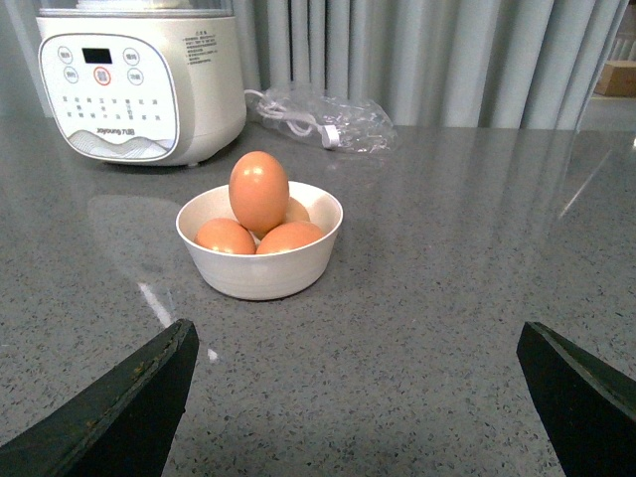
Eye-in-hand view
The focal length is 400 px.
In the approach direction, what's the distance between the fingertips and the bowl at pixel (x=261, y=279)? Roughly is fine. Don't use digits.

Thirteen centimetres.

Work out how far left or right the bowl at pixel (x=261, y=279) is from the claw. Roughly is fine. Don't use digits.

Left by four centimetres.

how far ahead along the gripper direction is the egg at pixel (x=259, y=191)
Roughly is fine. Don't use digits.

Seventeen centimetres.

